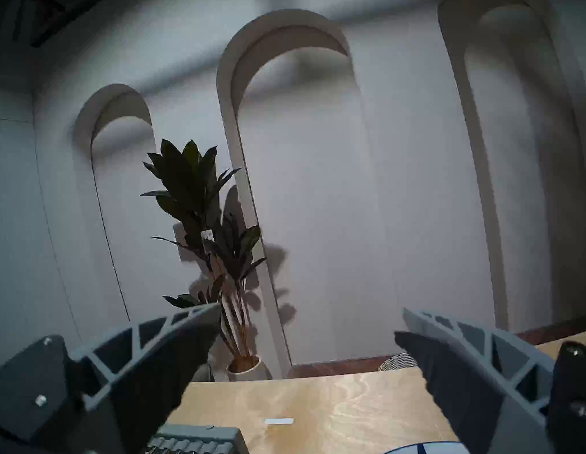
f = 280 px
[request] Camera distance of the surface at [49, 240]? Reply in plain English.
[reply] From where the picture was taken, the surface at [49, 240] is about 206 cm away.
[request] Work out how far the surface at [212, 402] is from the camera's viewpoint. Reply in plain English.
[reply] As far as I can tell, the surface at [212, 402] is 46 cm from the camera.
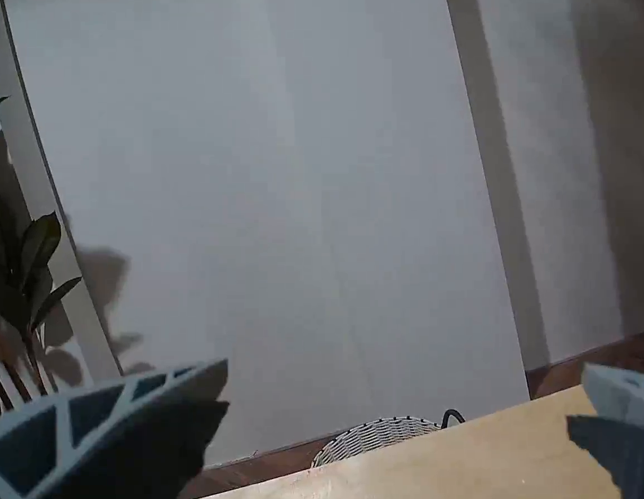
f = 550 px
[request] Camera distance of the surface at [576, 263]? Reply in plain English.
[reply] From where the picture was taken, the surface at [576, 263] is about 183 cm away.
[request] Work out how far the surface at [81, 143] is from the camera's viewpoint. Reply in plain English.
[reply] As far as I can tell, the surface at [81, 143] is 171 cm from the camera.
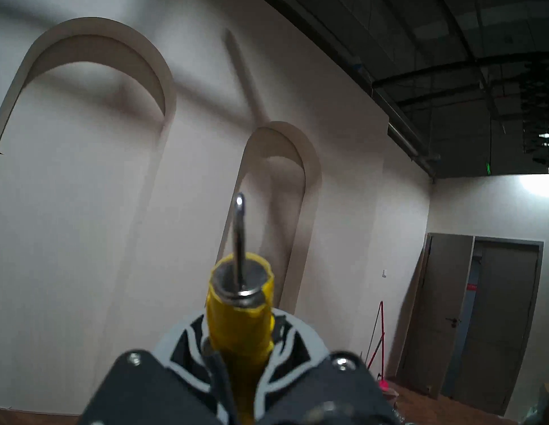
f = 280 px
[request] Camera distance of the surface at [433, 96]? Reply in plain English.
[reply] From where the picture was taken, the surface at [433, 96] is about 363 cm away.
[request] Work out how far the surface at [139, 118] is from the camera's viewpoint. Reply in plain English.
[reply] As far as I can tell, the surface at [139, 118] is 154 cm from the camera.
